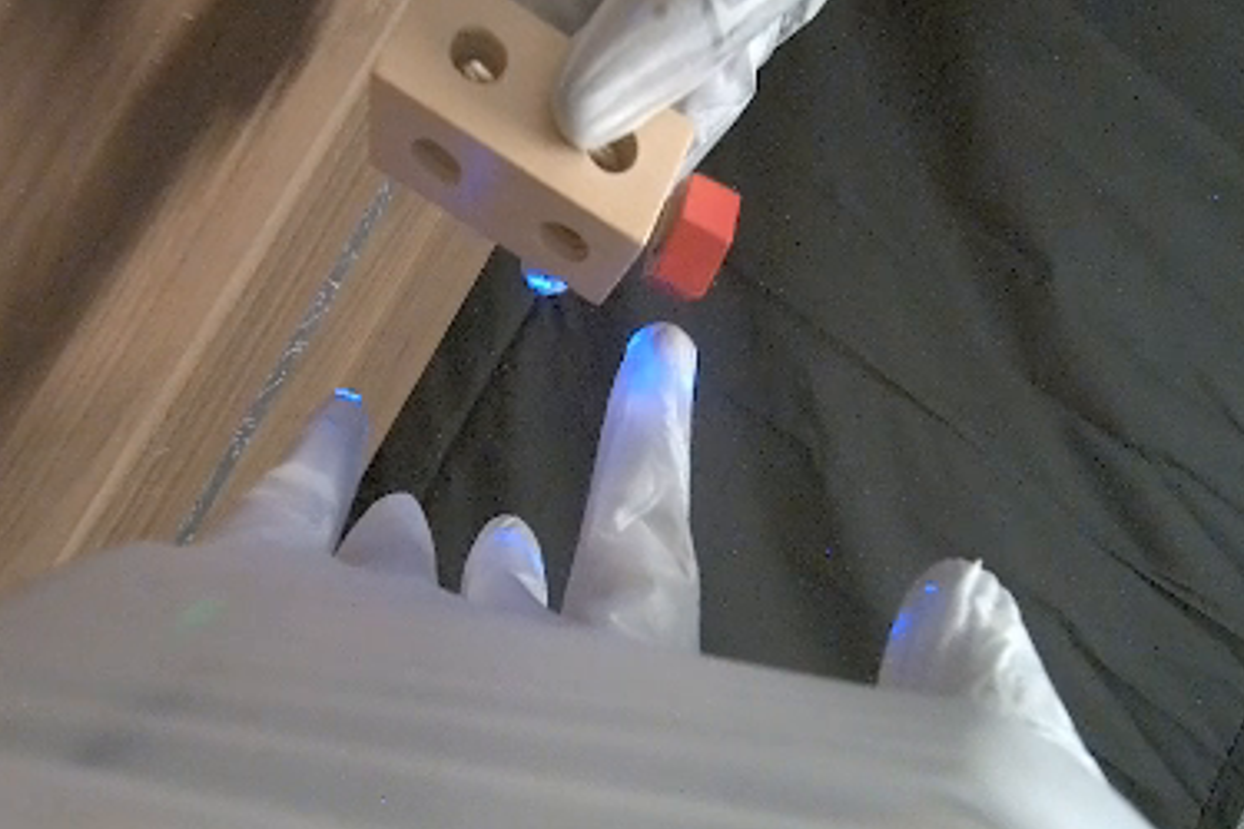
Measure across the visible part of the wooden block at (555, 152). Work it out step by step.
Physical span: about 5.9 cm
Opposite edges: (385, 46), (658, 216)
Apparent span = sqrt((658 - 385)^2 + (216 - 46)^2) = 322 px
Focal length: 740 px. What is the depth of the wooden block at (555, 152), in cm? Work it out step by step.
Distance = focal length * physical span / apparent span = 740 * 5.9 / 322 = 13.6 cm
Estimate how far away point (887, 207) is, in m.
0.669
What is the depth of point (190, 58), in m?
0.208
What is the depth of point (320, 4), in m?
0.249
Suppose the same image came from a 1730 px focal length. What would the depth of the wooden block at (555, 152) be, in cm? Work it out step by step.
Distance = focal length * physical span / apparent span = 1730 * 5.9 / 322 = 31.7 cm
